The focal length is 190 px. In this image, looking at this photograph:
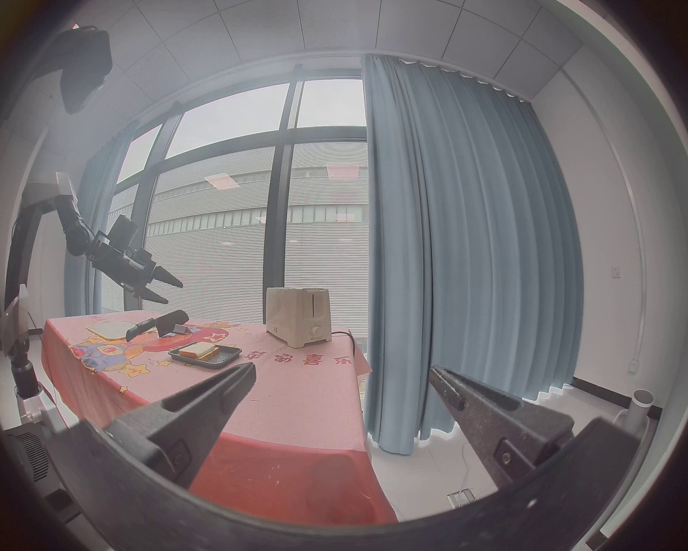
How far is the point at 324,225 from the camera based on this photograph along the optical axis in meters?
1.107

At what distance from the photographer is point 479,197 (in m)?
0.932

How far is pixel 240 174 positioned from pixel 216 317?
1007mm

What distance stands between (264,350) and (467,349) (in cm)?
102.0

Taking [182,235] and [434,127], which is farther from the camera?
[182,235]

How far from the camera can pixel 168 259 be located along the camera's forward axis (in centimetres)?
114.5

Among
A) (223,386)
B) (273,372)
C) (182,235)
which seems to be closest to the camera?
(223,386)

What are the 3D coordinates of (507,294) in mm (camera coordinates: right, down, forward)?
(984, 128, 909)

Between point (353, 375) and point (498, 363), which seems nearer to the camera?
point (353, 375)

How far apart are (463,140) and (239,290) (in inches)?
69.59

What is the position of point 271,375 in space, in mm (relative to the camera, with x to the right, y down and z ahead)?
(-141, 200, 332)

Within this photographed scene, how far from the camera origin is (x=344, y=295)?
1076 mm

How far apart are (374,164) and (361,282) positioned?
669mm

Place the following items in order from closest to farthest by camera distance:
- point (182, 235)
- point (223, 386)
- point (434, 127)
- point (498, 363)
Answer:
point (223, 386) < point (498, 363) < point (434, 127) < point (182, 235)

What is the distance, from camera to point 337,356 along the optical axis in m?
0.451

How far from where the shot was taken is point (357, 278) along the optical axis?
42.30 inches

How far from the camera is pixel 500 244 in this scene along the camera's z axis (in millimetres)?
921

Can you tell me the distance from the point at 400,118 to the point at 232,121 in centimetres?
134.6

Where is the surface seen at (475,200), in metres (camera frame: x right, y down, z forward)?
(0.779, -0.430, 0.931)

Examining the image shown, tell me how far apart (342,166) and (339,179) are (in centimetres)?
10.1

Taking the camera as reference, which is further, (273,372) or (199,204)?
(199,204)

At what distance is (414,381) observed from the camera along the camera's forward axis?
79.1cm

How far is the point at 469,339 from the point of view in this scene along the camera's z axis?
89.5cm
